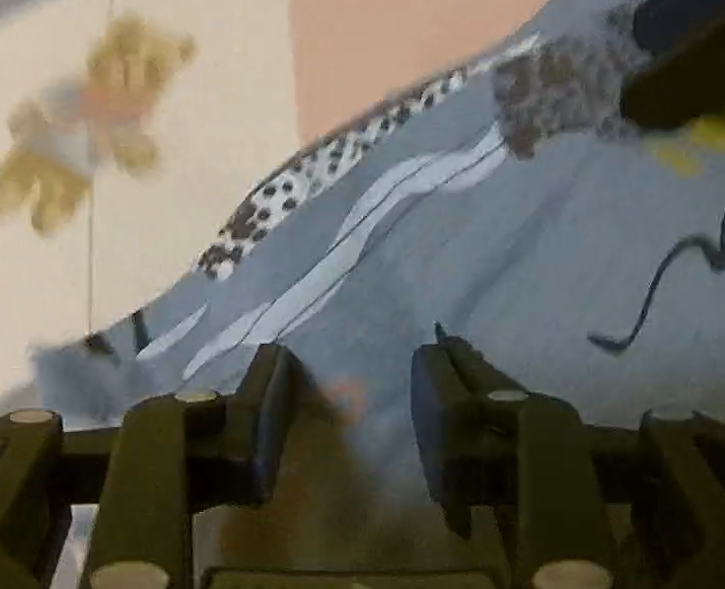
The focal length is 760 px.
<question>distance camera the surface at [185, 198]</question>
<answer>21.6cm</answer>
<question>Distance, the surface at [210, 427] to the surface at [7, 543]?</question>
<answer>4.0cm</answer>
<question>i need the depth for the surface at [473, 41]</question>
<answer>22.8cm</answer>
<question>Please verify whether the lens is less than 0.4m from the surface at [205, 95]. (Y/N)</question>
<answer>Y</answer>
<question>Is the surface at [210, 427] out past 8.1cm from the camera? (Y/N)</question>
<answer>Y</answer>
